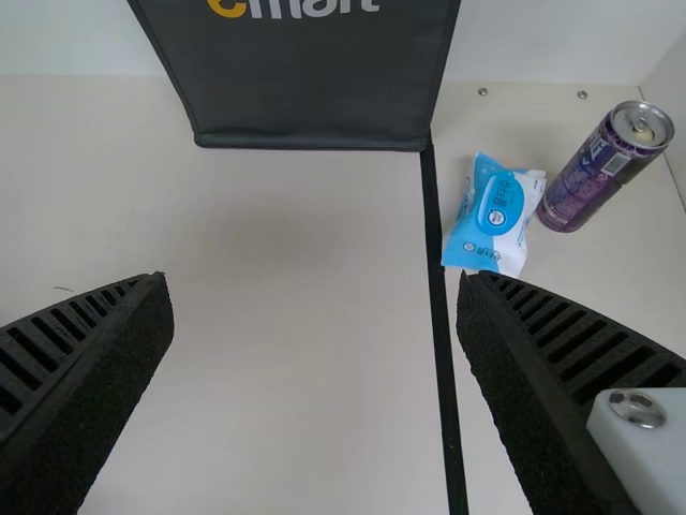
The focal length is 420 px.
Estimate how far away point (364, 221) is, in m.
0.495
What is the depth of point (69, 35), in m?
0.534
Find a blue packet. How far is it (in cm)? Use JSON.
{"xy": [501, 199], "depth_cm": 44.4}
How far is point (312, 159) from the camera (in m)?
0.531
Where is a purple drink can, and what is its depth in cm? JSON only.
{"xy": [635, 133], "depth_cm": 36.4}
